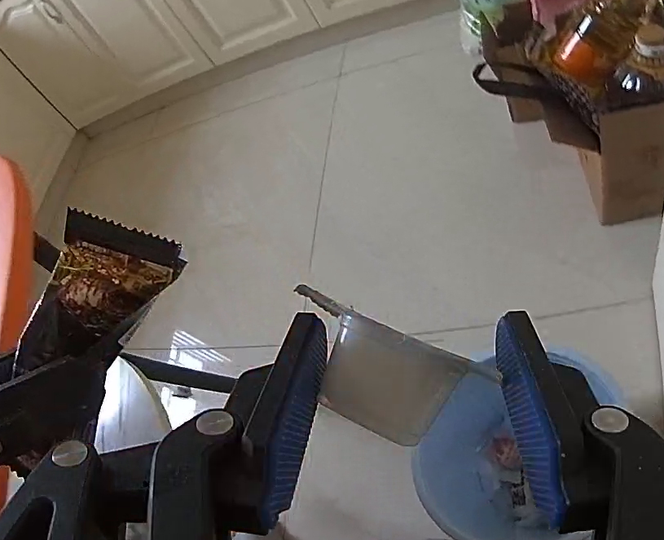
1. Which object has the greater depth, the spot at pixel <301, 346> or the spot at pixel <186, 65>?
Farther: the spot at pixel <186, 65>
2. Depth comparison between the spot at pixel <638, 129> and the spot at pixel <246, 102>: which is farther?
Probably the spot at pixel <246, 102>.
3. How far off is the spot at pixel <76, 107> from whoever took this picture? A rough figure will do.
Estimated at 1.9 metres.
